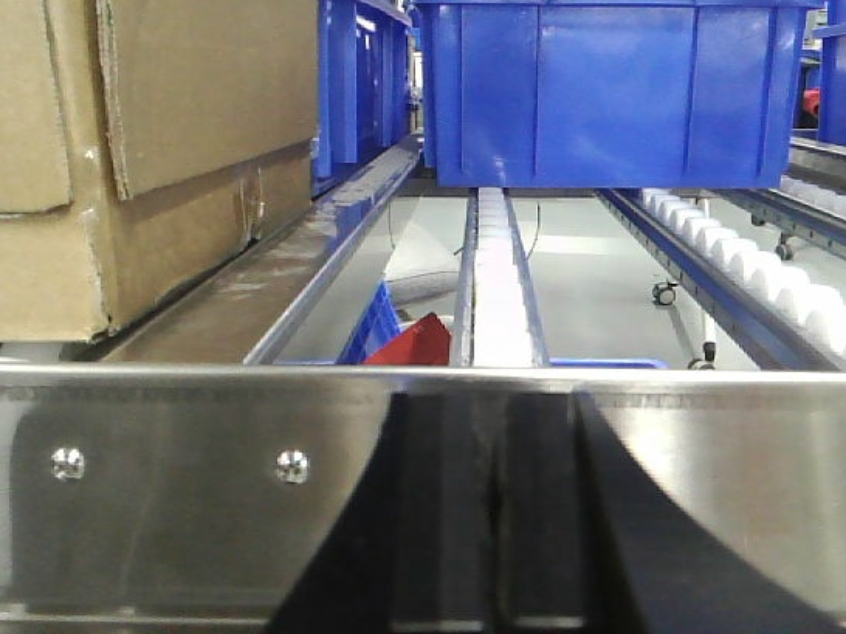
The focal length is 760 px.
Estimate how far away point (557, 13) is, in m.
0.65
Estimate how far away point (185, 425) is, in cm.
20.8
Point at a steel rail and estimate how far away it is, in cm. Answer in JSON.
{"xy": [174, 462], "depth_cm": 20.8}
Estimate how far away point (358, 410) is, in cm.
20.5
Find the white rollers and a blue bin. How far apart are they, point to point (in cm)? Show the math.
White rollers: at (763, 278), depth ~ 42.3 cm
Blue bin: at (606, 82), depth ~ 66.7 cm
Gap in the image plane ~ 16.3 cm
Depth gap = 66.7 - 42.3 = 24.4 cm
Distance = sqrt(gap in the image plane**2 + depth gap**2) = sqrt(16.3**2 + 24.4**2) = 29.3 cm
